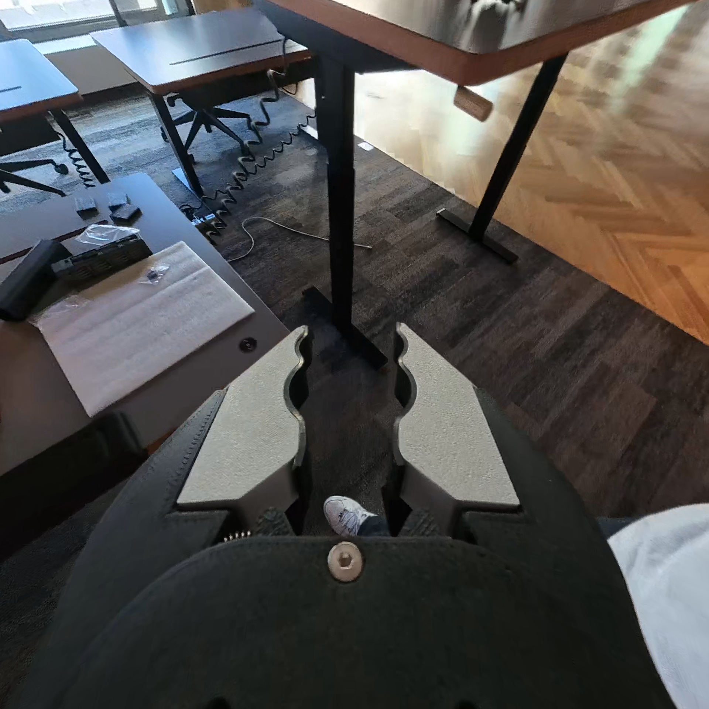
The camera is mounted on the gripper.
Query: Which one is farther, camera-wise: the point at (236, 353) or the point at (187, 213)?
Result: the point at (187, 213)
Query: how far away is the point at (487, 294) from the point at (45, 226)
Result: about 167 centimeters
Query: The point at (598, 409) or the point at (612, 112), farther from camera?
Result: the point at (612, 112)
Query: How far are the point at (236, 353) and the point at (612, 112) from each other?
Result: about 403 centimeters
Query: ok so the point at (487, 294) and the point at (45, 226), which one is further away from the camera in this shot
Result: the point at (487, 294)
Query: Taking depth into account, what's the distance between the point at (65, 124) and the point at (598, 409)?
Result: about 269 centimeters
